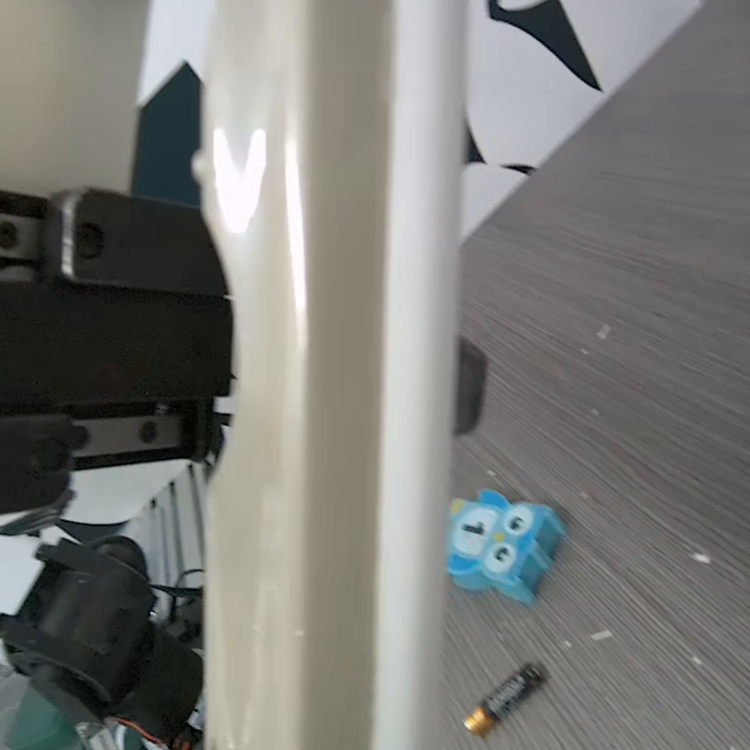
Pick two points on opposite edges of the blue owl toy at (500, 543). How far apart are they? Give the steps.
Actual size ≈ 4.8 cm
Opposite edges: (489, 587), (511, 502)
Size in the image = √((511 - 489)² + (587 - 502)²) = 88 px
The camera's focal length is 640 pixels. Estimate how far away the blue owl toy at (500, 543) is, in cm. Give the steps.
Distance from the camera = focal length × actual size / size in the image = 640 × 4.8 / 88 = 34.9 cm
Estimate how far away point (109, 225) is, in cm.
14.5
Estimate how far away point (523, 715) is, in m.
0.31
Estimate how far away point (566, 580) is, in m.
0.34
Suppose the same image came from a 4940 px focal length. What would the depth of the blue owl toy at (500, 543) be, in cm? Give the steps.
Distance from the camera = focal length × actual size / size in the image = 4940 × 4.8 / 88 = 269.5 cm
